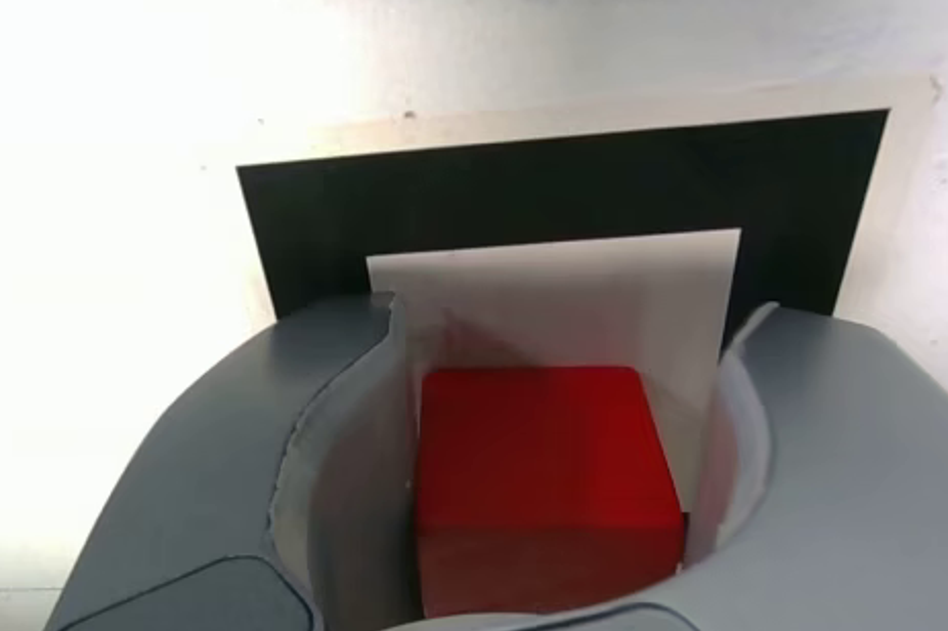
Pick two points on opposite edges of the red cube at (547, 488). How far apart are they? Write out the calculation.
Real size ≈ 3.9 cm
Endpoints: (417, 493), (672, 484)
Apparent size = sqrt((672 - 417)^2 + (493 - 484)^2) = 255 px
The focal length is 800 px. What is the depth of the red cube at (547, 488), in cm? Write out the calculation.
Depth = focal length * real size / apparent size = 800 * 3.9 / 255 = 12.2 cm
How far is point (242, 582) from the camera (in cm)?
7.3
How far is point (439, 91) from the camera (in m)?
0.12
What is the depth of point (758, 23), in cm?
10.8
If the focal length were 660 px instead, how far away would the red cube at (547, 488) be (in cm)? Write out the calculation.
Depth = focal length * real size / apparent size = 660 * 3.9 / 255 = 10.1 cm
